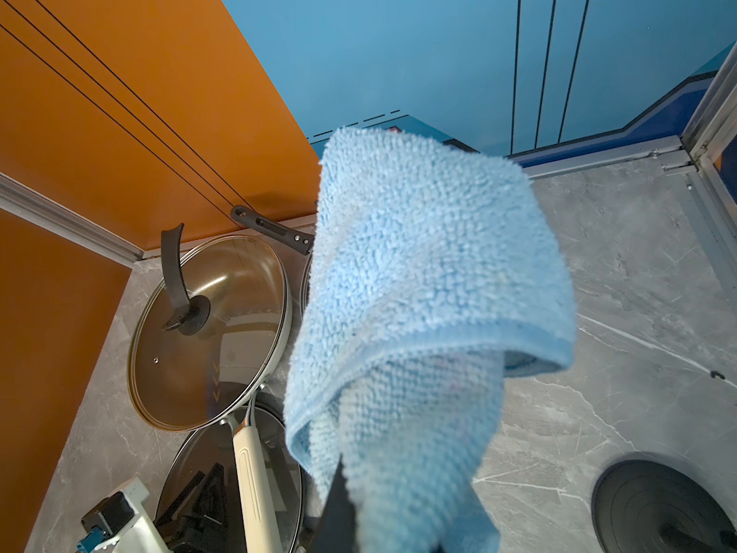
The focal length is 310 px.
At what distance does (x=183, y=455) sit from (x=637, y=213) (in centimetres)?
79.1

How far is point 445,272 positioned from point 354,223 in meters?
0.033

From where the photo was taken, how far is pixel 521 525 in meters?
0.353

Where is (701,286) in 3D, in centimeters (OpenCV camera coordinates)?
(41.6, 1.1, 37.8)

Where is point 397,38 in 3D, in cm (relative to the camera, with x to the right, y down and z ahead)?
(3.7, -27.9, 38.2)

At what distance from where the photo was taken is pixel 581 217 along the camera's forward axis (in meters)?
0.462

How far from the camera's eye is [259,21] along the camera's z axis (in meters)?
0.371

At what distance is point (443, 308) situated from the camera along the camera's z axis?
6.5 centimetres

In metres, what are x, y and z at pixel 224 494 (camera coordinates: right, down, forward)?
(-0.200, 0.281, 0.439)

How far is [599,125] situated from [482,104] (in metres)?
0.196

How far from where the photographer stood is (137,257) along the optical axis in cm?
84.3

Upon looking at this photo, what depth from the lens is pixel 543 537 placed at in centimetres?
34.3

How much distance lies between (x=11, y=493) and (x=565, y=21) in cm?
112.8

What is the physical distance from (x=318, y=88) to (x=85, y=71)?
32.0cm

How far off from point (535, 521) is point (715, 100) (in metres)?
0.570

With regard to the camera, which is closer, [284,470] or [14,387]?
[284,470]

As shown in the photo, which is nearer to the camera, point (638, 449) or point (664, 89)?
point (638, 449)

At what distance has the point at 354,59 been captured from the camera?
406 millimetres

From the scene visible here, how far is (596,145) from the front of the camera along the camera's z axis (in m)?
0.501

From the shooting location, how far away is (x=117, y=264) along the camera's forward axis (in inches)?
32.10

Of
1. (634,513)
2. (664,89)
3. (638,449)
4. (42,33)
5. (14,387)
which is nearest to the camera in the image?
(634,513)

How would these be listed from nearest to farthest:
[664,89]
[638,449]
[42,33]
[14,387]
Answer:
1. [638,449]
2. [42,33]
3. [664,89]
4. [14,387]

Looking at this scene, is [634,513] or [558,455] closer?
[634,513]
